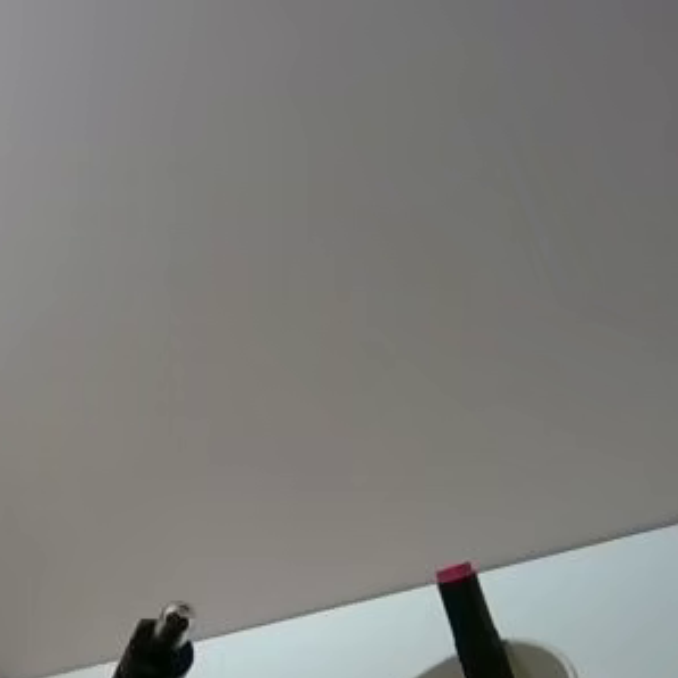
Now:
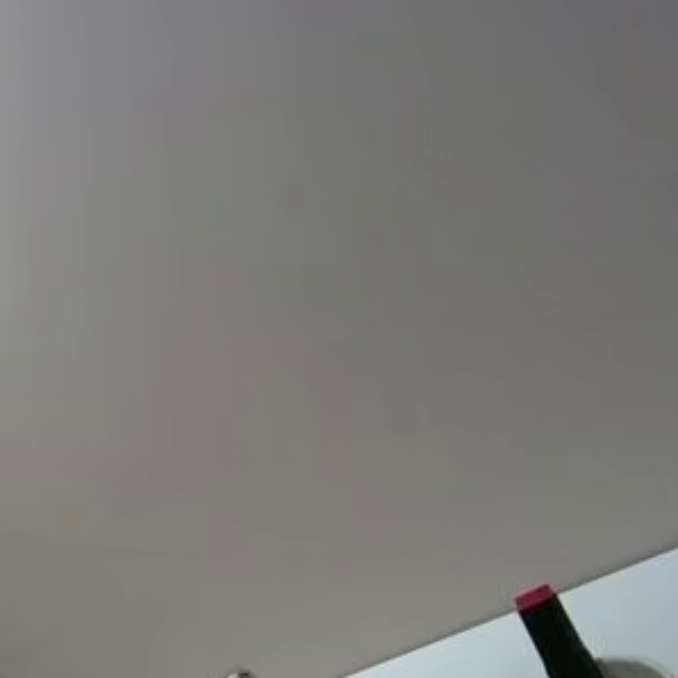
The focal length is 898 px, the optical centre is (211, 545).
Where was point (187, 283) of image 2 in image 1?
[164, 201]
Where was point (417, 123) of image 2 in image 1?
[421, 83]
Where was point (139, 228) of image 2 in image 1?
[124, 135]
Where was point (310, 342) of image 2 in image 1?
[277, 284]
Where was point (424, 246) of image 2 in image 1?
[405, 209]
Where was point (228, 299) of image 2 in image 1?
[202, 225]
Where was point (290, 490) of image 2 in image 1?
[231, 428]
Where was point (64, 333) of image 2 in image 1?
[29, 229]
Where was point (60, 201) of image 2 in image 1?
[46, 90]
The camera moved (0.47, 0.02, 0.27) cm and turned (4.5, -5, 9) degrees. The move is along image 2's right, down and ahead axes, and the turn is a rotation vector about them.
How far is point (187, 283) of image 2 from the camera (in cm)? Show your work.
Match in image 1: (164, 201)
Lens distortion: small
Without the rotation = (164, 201) rotated by (-4.5, 5, -9) degrees = (196, 285)
Disparity in x = 196 − 187 = 9 px, too small to triangulate
Depth ≈ 53.8 cm
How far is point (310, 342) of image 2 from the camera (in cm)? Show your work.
Match in image 1: (277, 284)
Lens distortion: small
Without the rotation = (277, 284) rotated by (-4.5, 5, -9) degrees = (318, 344)
Disparity in x = 318 − 310 = 8 px, too small to triangulate
Depth ≈ 53.0 cm
